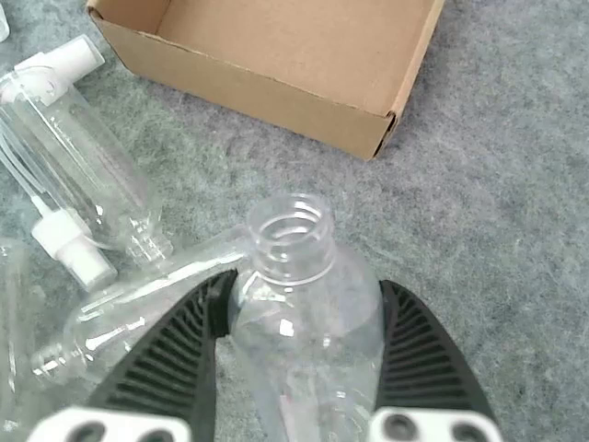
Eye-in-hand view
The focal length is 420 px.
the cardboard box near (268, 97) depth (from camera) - 21.2 centimetres.
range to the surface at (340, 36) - 25.0 centimetres.
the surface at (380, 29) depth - 25.0 centimetres.
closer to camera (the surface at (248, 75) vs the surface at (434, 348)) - The surface at (434, 348).
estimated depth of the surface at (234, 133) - 24.0 centimetres.
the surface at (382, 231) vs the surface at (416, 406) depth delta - 14.5 centimetres.
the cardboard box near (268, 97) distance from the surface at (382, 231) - 9.3 centimetres.
